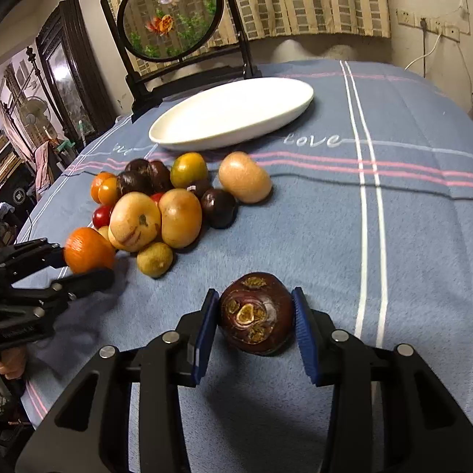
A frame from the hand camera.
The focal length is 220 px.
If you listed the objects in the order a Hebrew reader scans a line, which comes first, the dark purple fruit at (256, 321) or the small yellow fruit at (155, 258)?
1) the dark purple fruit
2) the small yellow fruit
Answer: 1)
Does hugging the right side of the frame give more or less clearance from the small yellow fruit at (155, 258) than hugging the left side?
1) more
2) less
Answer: 1)
